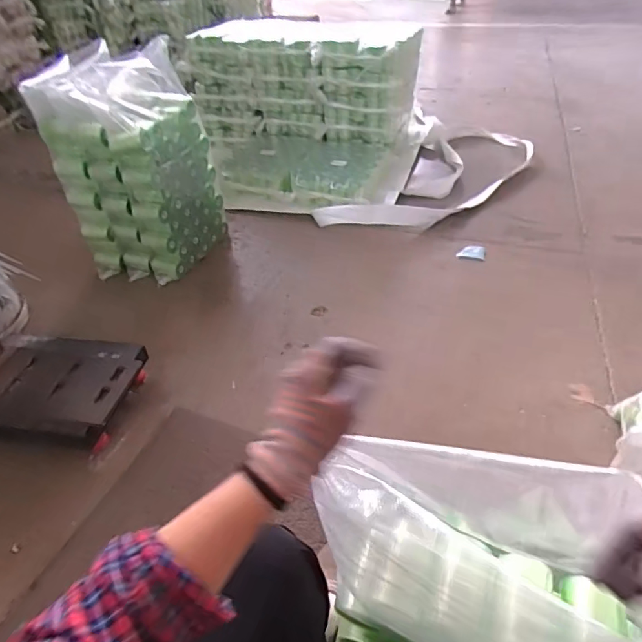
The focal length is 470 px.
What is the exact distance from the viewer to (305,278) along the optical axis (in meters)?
1.691

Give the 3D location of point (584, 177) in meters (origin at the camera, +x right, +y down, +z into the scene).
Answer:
(1.250, -0.679, 2.227)

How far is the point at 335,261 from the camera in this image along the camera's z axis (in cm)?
174.9

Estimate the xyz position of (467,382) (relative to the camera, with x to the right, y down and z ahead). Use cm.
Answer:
(39.6, 16.7, 127.0)

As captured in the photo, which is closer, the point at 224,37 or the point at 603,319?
the point at 603,319

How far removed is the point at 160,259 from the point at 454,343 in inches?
42.09

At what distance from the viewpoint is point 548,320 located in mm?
1562

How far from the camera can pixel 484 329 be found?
1565mm

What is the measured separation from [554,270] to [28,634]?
1769 mm

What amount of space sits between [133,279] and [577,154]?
2.272m

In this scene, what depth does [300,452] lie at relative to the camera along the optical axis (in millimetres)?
343

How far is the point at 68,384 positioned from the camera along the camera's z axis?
48.35 inches

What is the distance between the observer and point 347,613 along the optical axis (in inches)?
22.77

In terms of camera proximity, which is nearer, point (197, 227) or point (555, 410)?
point (555, 410)

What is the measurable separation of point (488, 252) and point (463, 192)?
580 mm

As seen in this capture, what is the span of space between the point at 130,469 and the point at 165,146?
978 millimetres

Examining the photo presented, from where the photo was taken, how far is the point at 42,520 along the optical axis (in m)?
1.026

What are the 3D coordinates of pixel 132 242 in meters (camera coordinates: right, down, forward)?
(-0.691, -0.288, 1.722)

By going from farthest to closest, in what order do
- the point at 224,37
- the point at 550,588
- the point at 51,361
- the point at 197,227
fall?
the point at 224,37 → the point at 197,227 → the point at 51,361 → the point at 550,588

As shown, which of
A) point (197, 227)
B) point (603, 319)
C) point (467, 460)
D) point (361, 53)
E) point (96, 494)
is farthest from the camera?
point (361, 53)

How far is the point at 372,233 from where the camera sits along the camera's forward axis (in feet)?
6.166

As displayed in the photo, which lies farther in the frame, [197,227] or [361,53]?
[361,53]

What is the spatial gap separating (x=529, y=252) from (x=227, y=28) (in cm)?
187.9
